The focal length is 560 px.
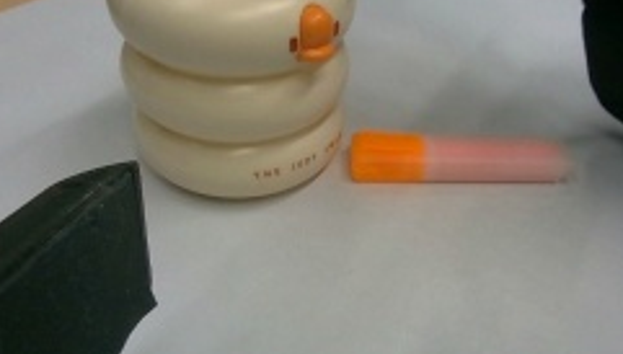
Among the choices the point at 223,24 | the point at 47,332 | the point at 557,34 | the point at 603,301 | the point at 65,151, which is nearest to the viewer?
the point at 47,332

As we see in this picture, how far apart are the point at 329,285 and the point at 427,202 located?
0.233ft

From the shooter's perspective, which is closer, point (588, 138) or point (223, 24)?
point (223, 24)

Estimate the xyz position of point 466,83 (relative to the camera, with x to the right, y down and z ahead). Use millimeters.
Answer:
(101, -61, 358)

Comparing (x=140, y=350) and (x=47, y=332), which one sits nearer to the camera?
(x=47, y=332)

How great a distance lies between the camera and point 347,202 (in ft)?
0.887

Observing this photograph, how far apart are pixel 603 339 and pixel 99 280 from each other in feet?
0.682

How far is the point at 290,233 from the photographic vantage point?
0.832ft

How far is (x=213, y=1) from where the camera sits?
0.676 feet

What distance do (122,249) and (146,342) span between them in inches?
5.66

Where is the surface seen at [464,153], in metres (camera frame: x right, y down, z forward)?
(0.078, -0.012, 0.279)

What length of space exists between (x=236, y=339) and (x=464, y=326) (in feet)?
0.289

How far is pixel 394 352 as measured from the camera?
0.690 feet

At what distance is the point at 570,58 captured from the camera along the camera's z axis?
0.395 m

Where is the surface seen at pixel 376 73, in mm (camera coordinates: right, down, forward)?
(43, -68, 363)

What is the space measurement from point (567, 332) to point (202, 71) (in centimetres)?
17.7

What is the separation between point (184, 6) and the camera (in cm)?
20.8

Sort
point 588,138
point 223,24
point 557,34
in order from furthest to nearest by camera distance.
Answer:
point 557,34, point 588,138, point 223,24

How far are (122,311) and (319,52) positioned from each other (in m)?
0.156

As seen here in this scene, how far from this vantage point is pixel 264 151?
24.7cm

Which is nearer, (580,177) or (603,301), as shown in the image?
(603,301)

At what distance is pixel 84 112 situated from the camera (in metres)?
0.316

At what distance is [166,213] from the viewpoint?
10.28 inches
